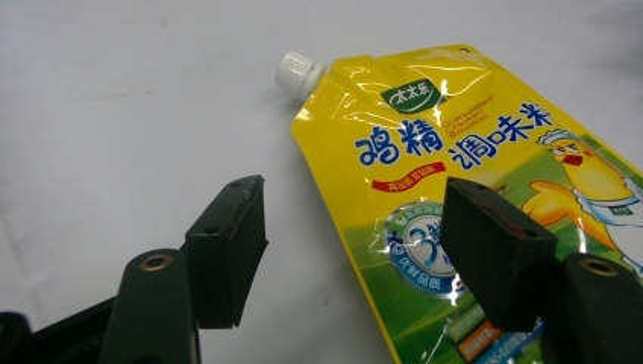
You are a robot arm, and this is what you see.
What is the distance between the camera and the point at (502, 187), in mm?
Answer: 138 millimeters from the camera.
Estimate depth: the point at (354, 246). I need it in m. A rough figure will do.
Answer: Close to 0.12 meters.
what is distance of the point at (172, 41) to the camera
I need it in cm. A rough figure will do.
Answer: About 22 centimeters from the camera.
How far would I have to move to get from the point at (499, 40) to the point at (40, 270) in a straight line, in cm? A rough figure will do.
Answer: They're about 29 centimeters apart.
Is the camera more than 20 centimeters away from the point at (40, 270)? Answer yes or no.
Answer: No.
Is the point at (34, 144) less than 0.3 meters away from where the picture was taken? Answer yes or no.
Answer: Yes.
